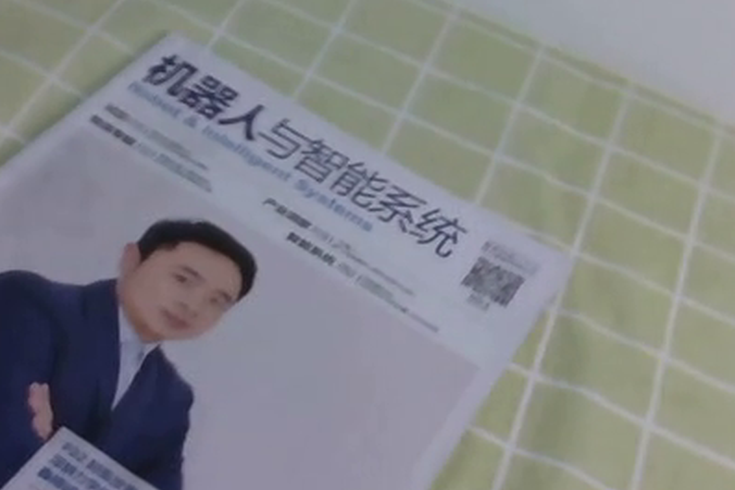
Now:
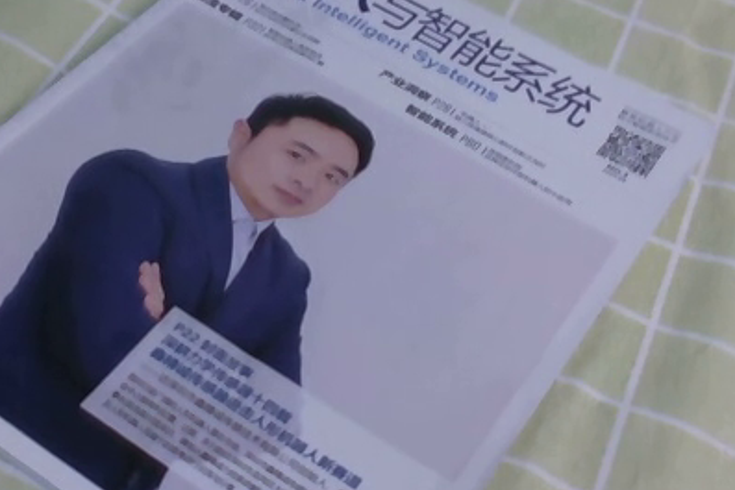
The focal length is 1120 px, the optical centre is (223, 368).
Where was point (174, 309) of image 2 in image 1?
[62, 429]
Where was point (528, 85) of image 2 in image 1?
[401, 216]
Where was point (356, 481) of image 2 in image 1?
out of view
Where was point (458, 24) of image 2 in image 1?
[337, 156]
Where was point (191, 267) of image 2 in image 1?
[80, 387]
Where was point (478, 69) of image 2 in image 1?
[355, 199]
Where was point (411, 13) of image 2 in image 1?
[294, 144]
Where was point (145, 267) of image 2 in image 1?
[34, 387]
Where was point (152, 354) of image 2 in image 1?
[40, 473]
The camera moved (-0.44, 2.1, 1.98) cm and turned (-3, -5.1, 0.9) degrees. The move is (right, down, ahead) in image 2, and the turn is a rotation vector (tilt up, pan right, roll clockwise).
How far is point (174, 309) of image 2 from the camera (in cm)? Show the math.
In image 1: (62, 429)
Lens distortion: small
With the camera's turn undone = (62, 429) rotated by (3, 5.1, -0.9) degrees = (163, 372)
Disparity in y = 372 - 309 = 63 px
Pixels from centre = 372 - 368 = 4 px
Depth = (focal length * move down - pixels from centre * move ahead) / disparity = (1120 * 2.1 - 4 * 1.98) / 63 = (2352 - 7.92) / 63 = 2344.08 / 63 = 37.2 cm
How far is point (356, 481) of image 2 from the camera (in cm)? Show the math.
In image 1: out of view, so can't triangulate
Depth ≈ 35.2 cm
